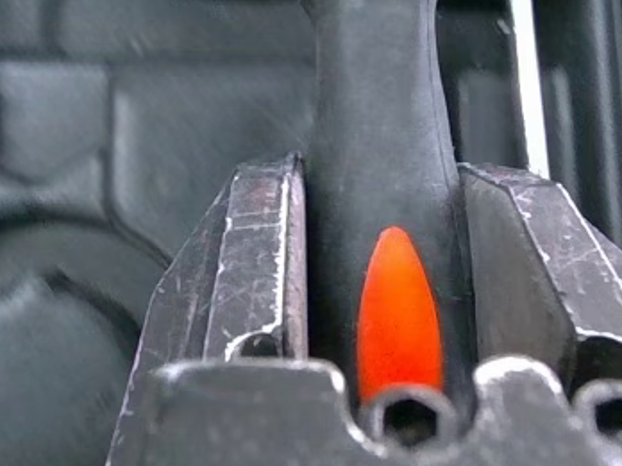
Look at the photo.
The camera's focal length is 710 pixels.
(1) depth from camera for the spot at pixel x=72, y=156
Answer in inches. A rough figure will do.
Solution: 4 in
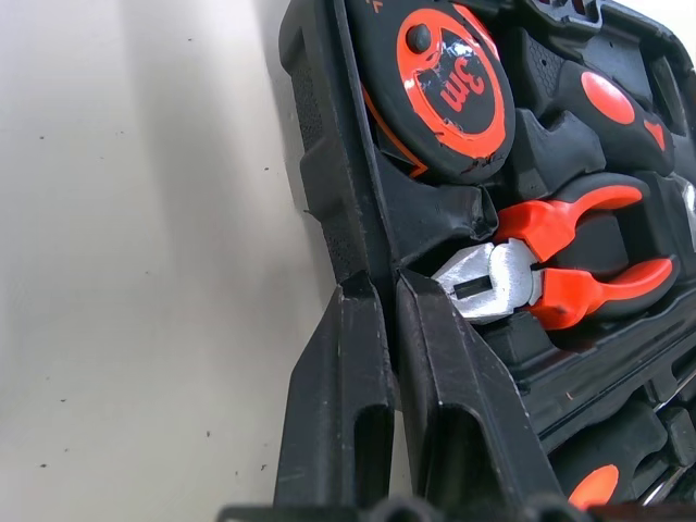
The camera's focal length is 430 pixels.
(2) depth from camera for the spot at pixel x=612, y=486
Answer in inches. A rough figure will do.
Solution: 5 in
